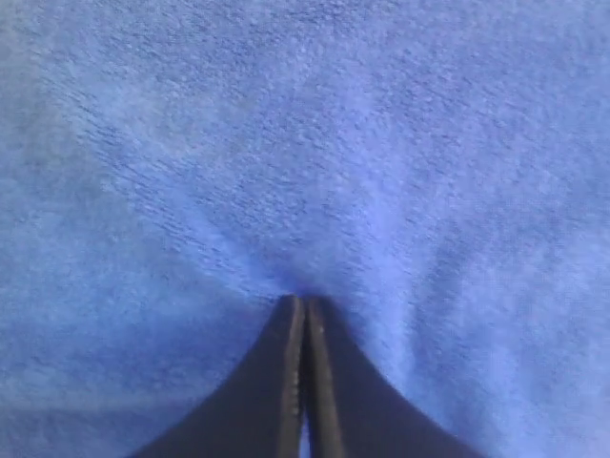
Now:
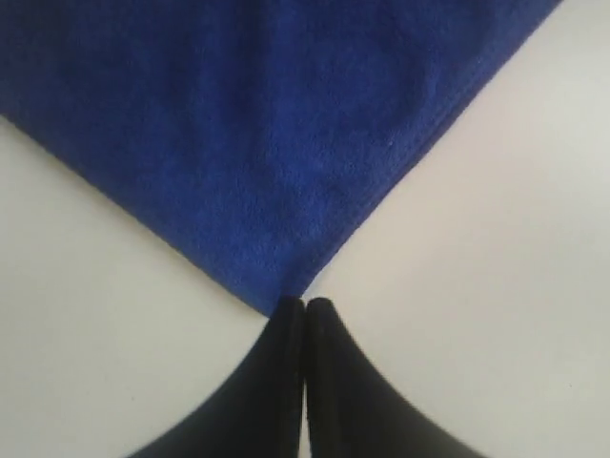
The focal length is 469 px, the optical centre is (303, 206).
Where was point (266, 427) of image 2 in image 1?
on the gripper
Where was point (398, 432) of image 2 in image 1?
on the gripper
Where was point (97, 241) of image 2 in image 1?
out of view
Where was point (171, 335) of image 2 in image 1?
out of view
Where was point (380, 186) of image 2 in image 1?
out of view
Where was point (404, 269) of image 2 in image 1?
out of view
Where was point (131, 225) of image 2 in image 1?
out of view
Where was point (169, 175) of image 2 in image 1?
out of view
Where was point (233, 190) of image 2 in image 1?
out of view
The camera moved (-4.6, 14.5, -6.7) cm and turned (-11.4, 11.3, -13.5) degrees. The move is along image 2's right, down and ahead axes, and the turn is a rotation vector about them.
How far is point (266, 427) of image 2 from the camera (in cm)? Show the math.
Same point in image 1: it moves with the camera, so can't triangulate
Depth ≈ 6.4 cm
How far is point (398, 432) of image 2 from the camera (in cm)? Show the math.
Same point in image 1: it moves with the camera, so can't triangulate
Depth ≈ 6.5 cm
